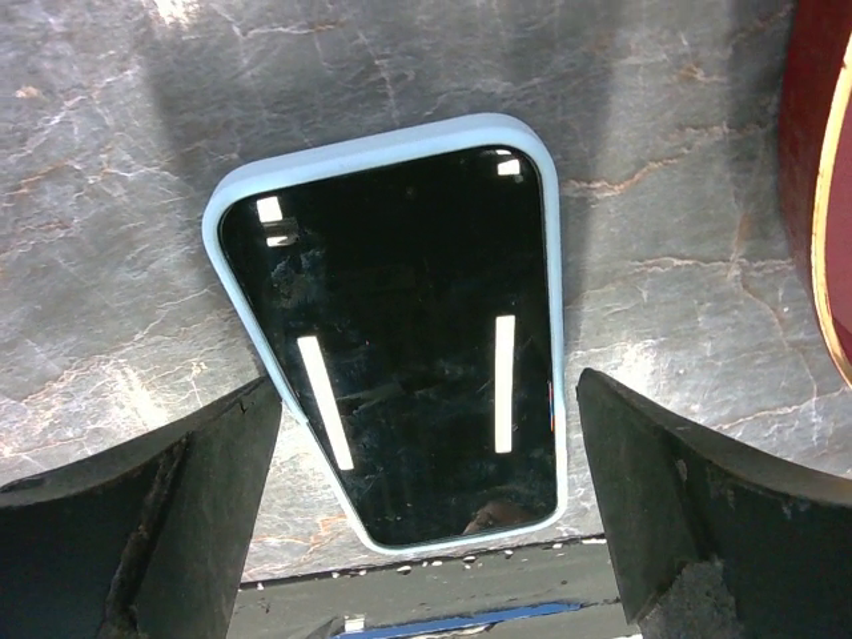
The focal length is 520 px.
Query: What is the current distance between the fingertips and the phone @ [401, 340] (inches)?
Result: ~0.9 inches
